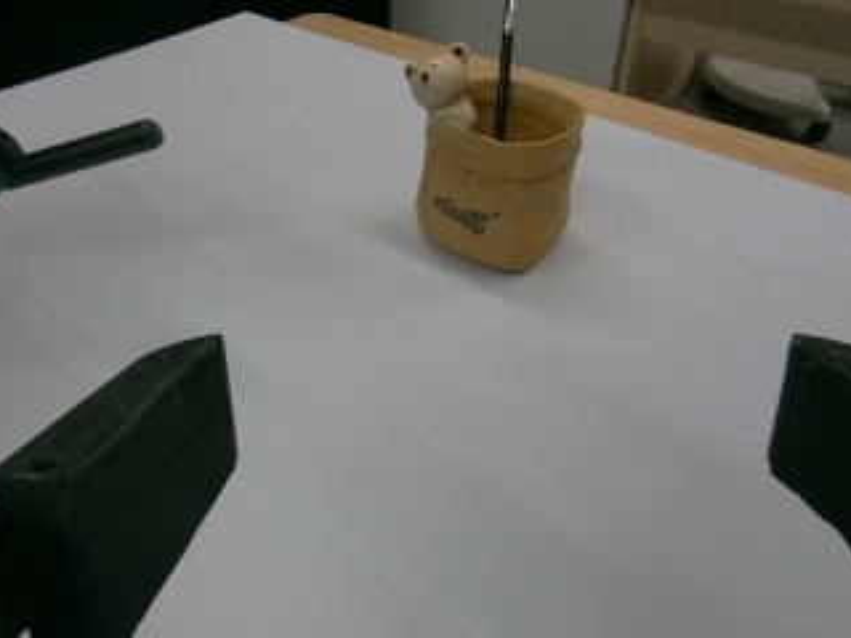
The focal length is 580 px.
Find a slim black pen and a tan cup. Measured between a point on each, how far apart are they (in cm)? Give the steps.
Slim black pen: at (501, 102), depth ≈ 30.1 cm
Tan cup: at (493, 190), depth ≈ 27.6 cm
Gap in the image plane ≈ 5.2 cm
Depth gap = 30.1 − 27.6 = 2.5 cm
Distance = √(gap in the image plane² + depth gap²) = √(5.2² + 2.5²) = 5.8 cm
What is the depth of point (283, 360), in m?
0.27
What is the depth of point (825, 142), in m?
1.66
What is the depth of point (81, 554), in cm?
5.8
